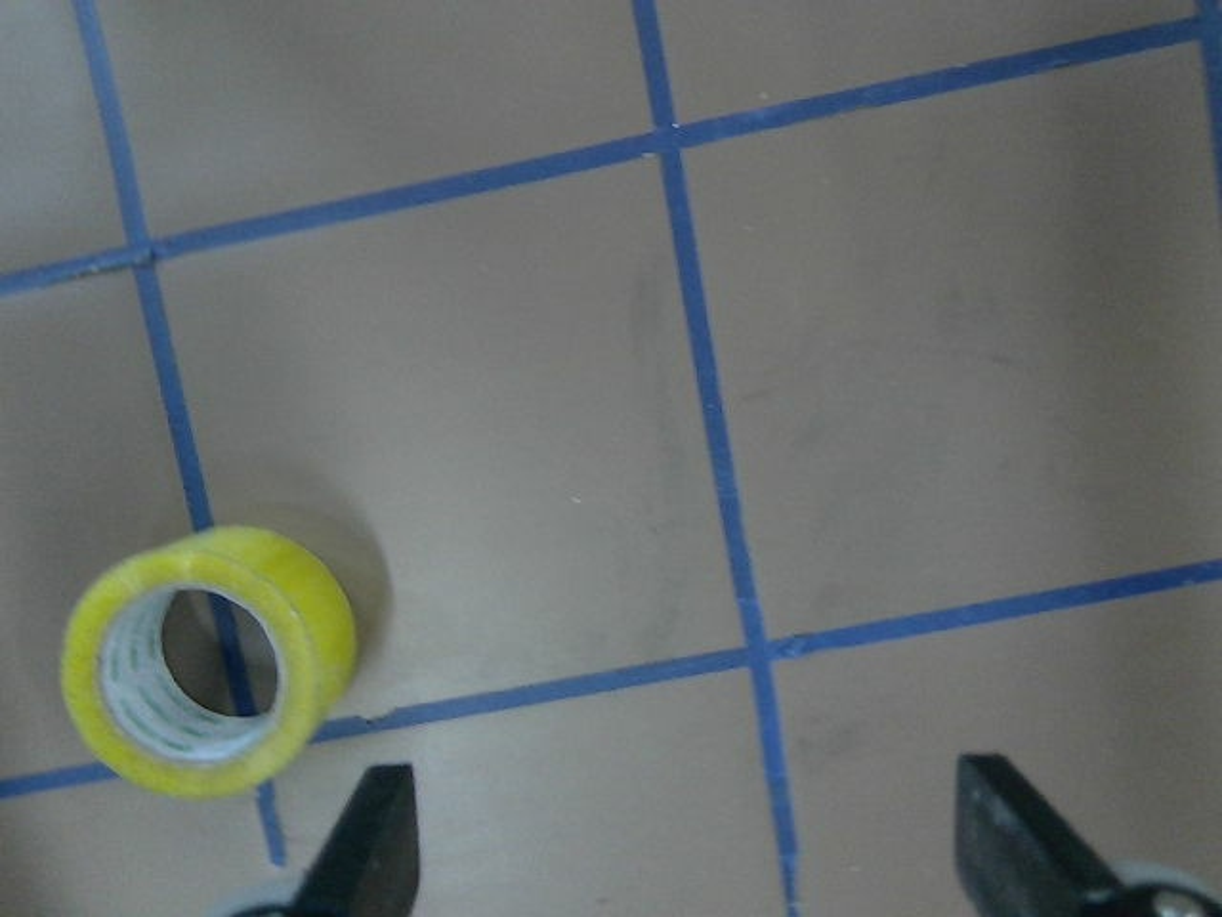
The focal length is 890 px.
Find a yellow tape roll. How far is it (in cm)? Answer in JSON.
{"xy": [149, 734], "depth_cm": 38.4}
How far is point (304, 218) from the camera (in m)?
0.39
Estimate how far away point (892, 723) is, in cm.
41.4
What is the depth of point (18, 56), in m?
0.39
